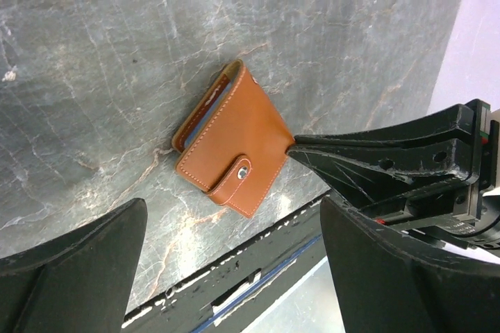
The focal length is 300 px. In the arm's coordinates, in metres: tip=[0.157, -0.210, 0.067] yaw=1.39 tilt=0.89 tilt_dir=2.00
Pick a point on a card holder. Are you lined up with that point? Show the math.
Card holder: pixel (232, 140)
Spot straight below the gripper: (164, 170)
Offset right in the picture ≈ 0.043 m
Offset up in the picture ≈ 0.013 m
Picture right, in the arm's axes = (cos(yaw), sin(yaw)) = (cos(1.39), sin(1.39)) = (0.180, 0.984)
Picture up, in the arm's axes = (-sin(yaw), cos(yaw)) = (-0.984, 0.180)
Move = offset right × picture right + offset up × picture up = 0.043 × (0.180, 0.984) + 0.013 × (-0.984, 0.180) = (-0.005, 0.045) m
New position = tip + move = (0.157, -0.210) + (-0.005, 0.045) = (0.152, -0.165) m
Length of the move = √((-0.005)² + 0.045²) = 0.045 m
Lined up (within 0.02 m)? 0.045 ≥ 0.02, so no
